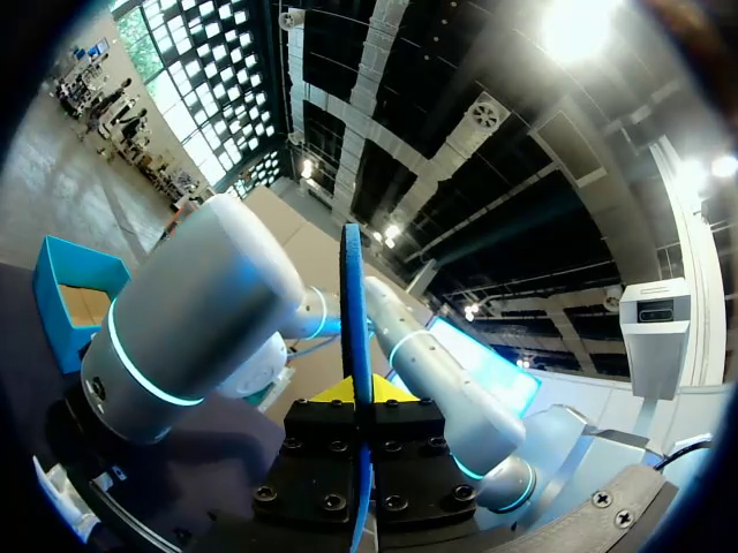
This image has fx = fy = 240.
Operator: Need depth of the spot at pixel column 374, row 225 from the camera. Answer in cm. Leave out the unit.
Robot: 978.2
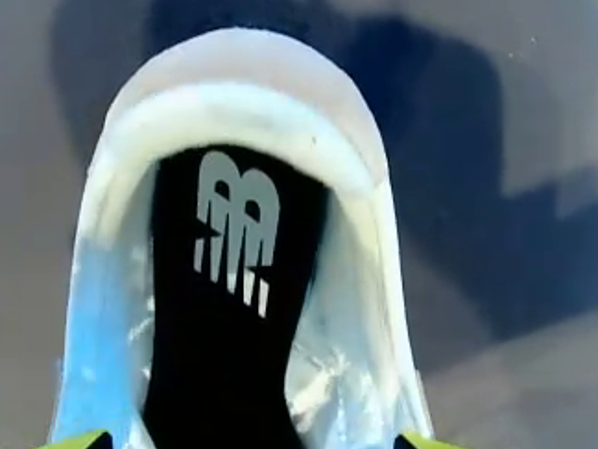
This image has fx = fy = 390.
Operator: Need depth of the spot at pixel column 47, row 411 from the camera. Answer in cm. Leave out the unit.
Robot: 18.6
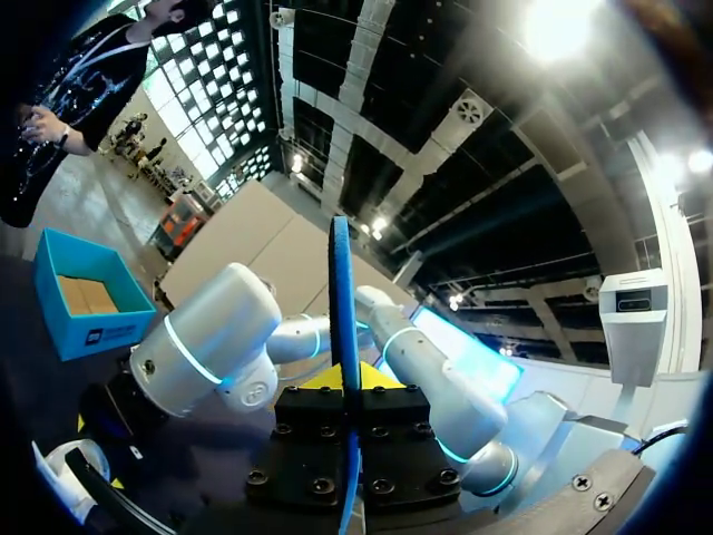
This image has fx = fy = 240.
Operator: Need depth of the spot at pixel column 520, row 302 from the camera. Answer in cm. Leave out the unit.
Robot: 663.4
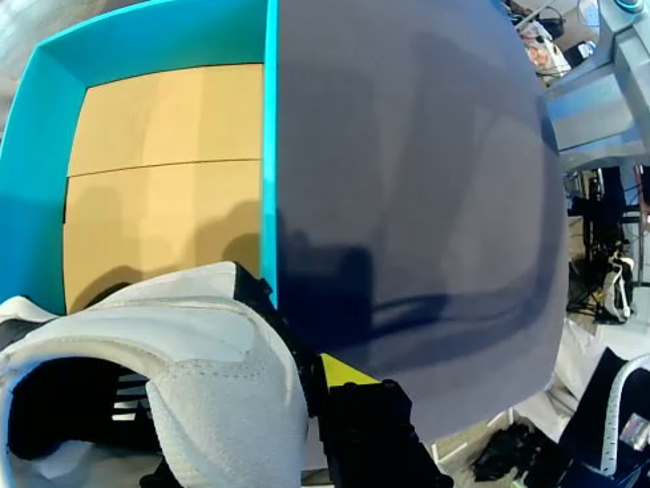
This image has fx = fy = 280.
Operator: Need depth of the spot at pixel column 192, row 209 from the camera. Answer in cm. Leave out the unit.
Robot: 30.1
